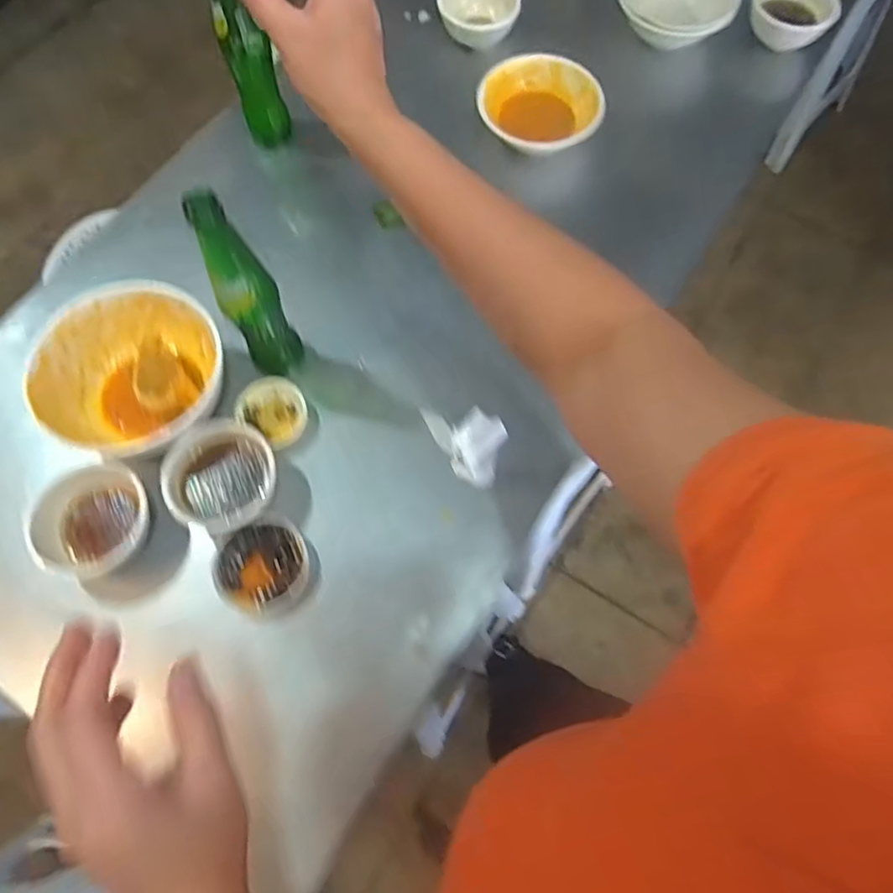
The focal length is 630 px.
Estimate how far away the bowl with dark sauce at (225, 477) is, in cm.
60.1
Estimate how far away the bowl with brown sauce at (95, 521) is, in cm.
58.0
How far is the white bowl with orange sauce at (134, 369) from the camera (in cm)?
62.5
